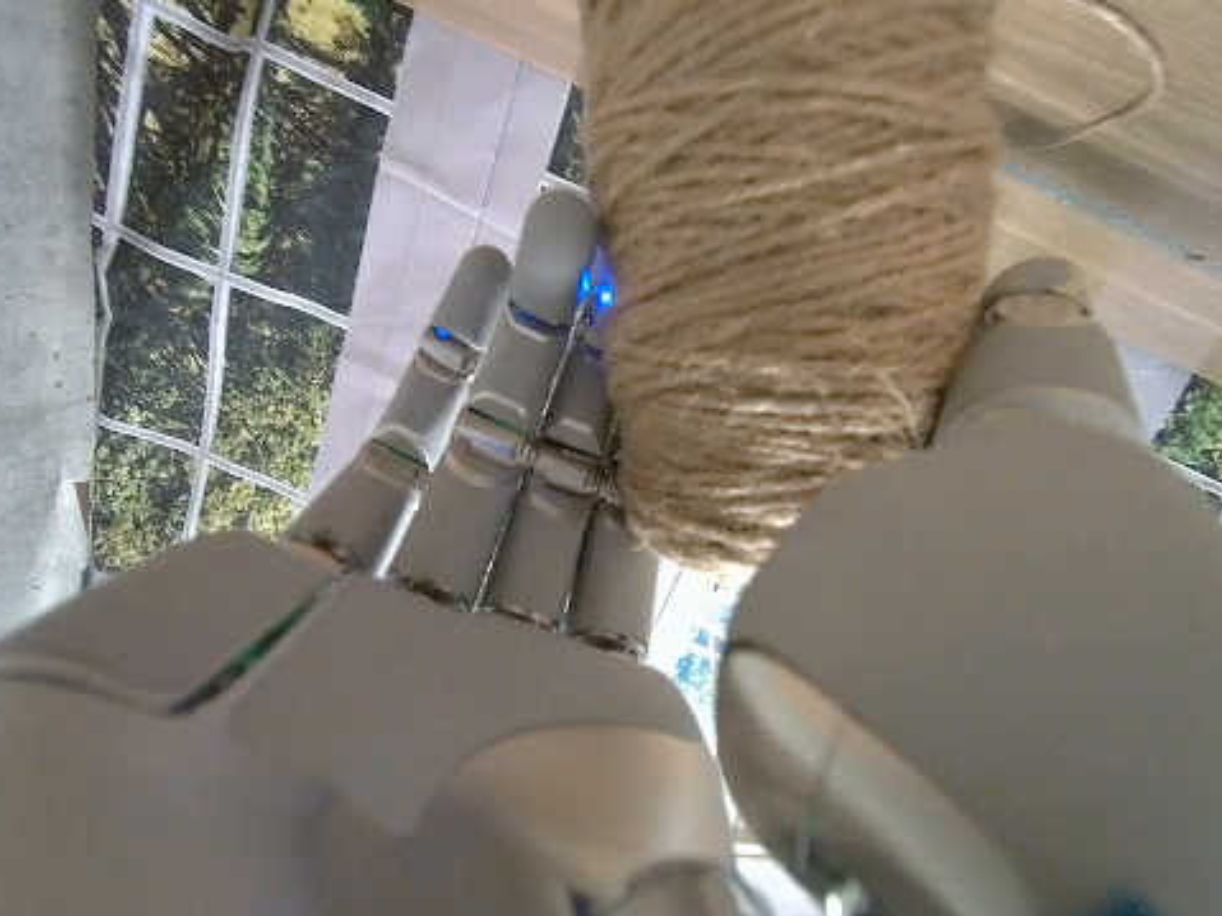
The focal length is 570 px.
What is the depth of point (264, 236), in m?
0.579
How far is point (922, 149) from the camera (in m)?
0.078
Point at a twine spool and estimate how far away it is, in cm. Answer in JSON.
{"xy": [789, 126], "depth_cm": 7.8}
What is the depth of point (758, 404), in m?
0.087
